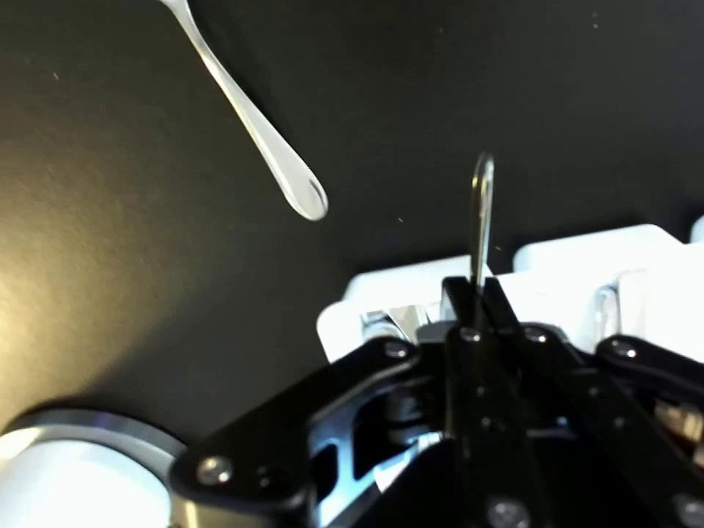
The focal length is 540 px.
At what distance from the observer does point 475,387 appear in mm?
99

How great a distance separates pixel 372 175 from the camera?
0.27m

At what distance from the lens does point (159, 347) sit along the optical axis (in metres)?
0.35

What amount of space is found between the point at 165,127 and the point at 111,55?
37 mm

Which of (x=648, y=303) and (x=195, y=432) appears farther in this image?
(x=195, y=432)

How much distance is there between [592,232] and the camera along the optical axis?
11.26 inches

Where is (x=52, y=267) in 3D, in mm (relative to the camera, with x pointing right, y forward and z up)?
(-172, 319, -2)

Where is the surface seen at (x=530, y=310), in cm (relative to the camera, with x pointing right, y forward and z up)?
(10.5, 31.1, -2.7)

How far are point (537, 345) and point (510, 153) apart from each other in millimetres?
161

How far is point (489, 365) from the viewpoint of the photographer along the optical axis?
4.38 inches

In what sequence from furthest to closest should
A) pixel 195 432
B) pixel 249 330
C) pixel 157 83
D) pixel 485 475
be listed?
pixel 195 432
pixel 249 330
pixel 157 83
pixel 485 475

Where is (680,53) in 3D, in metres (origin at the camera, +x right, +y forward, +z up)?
(0.144, 0.229, 0.093)

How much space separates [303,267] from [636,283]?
18.8 centimetres

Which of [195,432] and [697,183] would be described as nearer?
[697,183]

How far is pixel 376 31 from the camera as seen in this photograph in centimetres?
23.2

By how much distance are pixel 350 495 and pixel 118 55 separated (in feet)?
0.72

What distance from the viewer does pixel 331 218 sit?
0.29 m

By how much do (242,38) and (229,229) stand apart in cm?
10.1

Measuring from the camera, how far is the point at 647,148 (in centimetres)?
25.6

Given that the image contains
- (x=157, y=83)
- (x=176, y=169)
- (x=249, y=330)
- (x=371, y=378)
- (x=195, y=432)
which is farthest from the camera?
(x=195, y=432)

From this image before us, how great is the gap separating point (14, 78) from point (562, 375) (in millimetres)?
267

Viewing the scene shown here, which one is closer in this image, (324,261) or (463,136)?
(463,136)

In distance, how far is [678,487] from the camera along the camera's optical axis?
0.07 metres
